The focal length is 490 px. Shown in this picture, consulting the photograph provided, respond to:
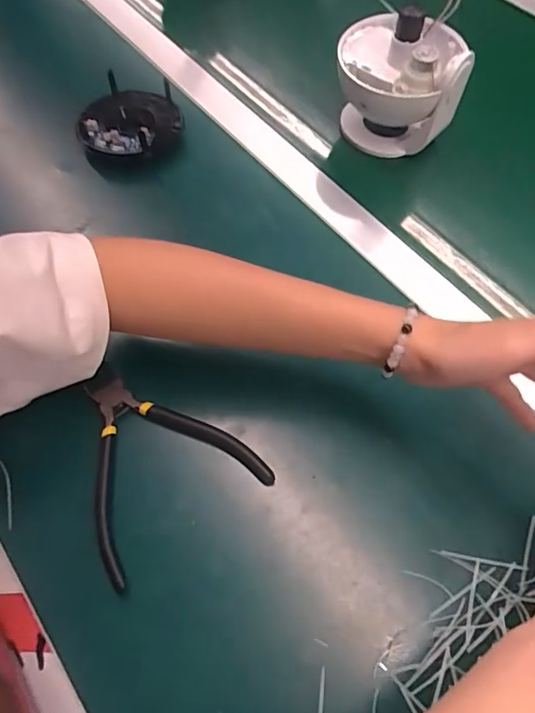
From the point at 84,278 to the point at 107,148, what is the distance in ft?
0.771

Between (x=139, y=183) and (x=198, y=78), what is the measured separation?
19.2 centimetres

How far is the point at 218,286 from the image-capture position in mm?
293

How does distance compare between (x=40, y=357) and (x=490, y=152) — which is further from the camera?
(x=490, y=152)

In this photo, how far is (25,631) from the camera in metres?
0.347

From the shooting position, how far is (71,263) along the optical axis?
0.920ft

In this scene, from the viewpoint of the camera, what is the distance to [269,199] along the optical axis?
1.517ft

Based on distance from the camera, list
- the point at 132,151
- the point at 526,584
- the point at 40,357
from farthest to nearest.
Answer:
the point at 132,151 → the point at 526,584 → the point at 40,357

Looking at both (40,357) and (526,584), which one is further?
(526,584)

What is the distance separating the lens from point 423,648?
0.954ft

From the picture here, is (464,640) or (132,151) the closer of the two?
(464,640)

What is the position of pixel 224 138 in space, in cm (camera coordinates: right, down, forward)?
(-4.3, -21.6, 48.7)

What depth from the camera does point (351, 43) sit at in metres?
0.479

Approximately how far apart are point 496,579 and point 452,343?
0.163 meters

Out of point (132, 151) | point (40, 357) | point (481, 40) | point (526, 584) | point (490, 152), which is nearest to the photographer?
point (40, 357)

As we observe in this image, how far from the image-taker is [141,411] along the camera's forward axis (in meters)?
0.351

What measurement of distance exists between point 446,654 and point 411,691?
3.0 cm

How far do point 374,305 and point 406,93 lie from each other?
26.3cm

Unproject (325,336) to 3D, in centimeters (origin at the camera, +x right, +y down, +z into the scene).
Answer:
(3.4, -1.2, 28.8)

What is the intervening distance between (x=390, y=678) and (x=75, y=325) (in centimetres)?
27.4

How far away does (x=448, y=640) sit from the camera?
29.2 centimetres

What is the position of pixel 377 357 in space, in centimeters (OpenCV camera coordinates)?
(6.3, 0.1, 28.1)

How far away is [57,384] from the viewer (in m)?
0.322
